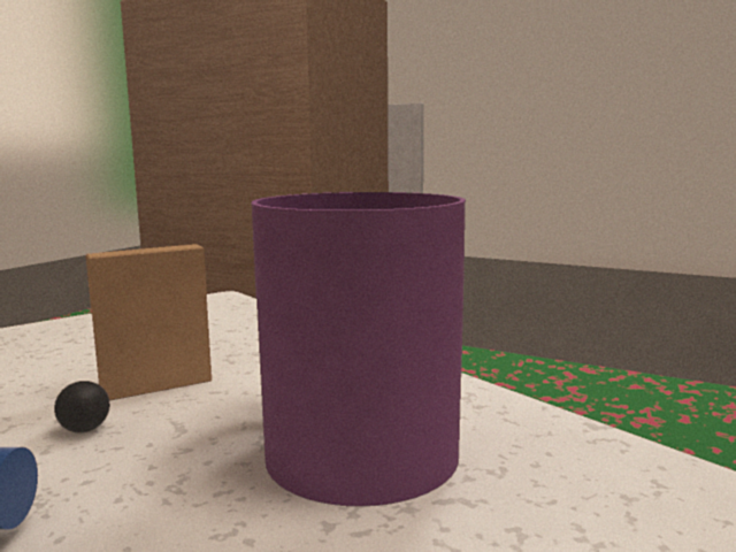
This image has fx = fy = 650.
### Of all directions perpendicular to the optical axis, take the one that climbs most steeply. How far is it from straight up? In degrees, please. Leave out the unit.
12

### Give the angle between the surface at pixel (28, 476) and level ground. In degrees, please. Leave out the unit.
90

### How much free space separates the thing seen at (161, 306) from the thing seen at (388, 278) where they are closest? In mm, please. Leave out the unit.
60

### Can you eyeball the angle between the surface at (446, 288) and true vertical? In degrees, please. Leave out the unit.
0

